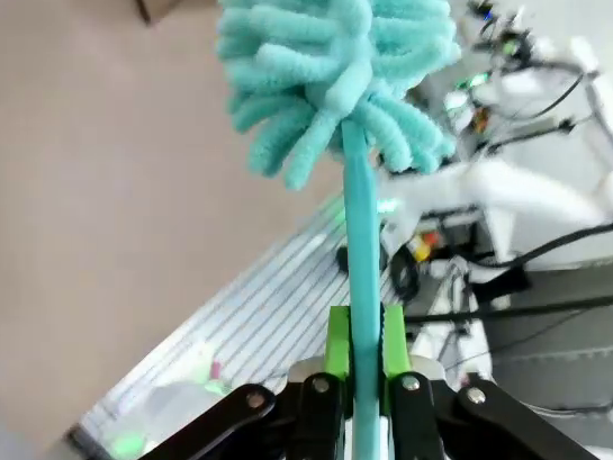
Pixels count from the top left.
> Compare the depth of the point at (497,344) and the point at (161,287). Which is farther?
The point at (497,344) is more distant.
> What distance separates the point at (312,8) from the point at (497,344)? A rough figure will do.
I get 3990 millimeters.
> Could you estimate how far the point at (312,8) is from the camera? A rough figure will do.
Looks like 108 millimeters.
